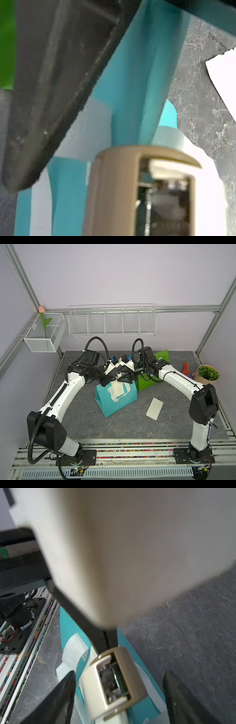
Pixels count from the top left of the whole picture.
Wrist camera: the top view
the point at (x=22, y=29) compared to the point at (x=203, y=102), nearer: point at (x=22, y=29)
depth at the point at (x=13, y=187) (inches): 3.0
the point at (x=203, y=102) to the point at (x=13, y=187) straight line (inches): 12.7
